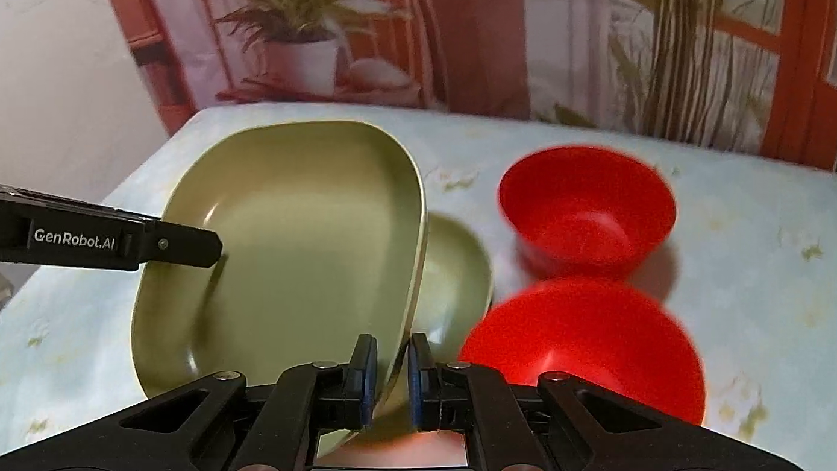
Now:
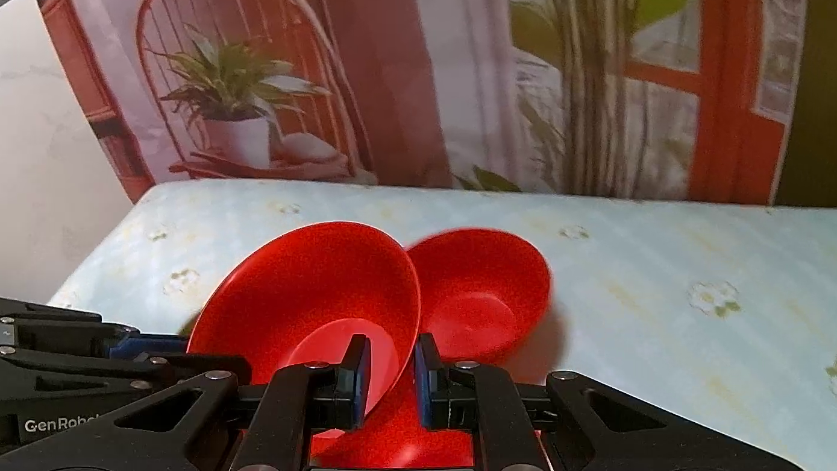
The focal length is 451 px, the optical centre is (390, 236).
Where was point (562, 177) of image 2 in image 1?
[642, 122]
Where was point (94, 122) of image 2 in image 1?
[136, 48]
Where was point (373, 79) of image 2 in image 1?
[461, 5]
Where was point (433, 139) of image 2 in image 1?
[516, 72]
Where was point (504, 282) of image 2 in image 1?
[614, 203]
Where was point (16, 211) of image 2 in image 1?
[44, 140]
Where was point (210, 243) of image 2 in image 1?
hidden
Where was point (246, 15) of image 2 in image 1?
out of view
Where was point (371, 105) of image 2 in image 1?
[454, 32]
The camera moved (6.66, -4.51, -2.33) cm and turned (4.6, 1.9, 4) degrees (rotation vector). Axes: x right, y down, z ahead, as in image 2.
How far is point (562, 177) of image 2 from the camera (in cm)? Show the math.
In image 1: (642, 122)
Lens distortion: too large to triangulate
Depth by eye ≈ 48.0 cm
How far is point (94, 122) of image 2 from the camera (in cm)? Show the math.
In image 1: (136, 48)
Lens distortion: too large to triangulate
Depth by eye ≈ 82.9 cm
